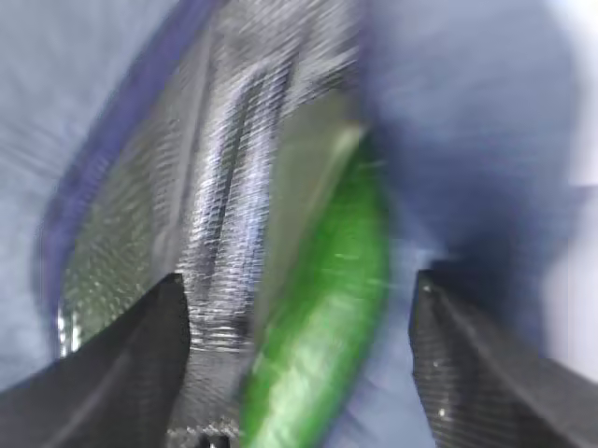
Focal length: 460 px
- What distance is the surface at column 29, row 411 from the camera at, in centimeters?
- Around 6.4 centimeters.
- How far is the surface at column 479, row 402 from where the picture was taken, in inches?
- Around 3.1 inches.
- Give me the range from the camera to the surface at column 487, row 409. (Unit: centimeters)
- Around 7.6 centimeters.
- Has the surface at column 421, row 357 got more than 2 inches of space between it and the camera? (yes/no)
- Yes.
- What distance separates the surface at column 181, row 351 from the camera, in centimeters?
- Around 11.2 centimeters.
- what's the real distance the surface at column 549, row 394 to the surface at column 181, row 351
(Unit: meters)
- Around 0.079 meters.
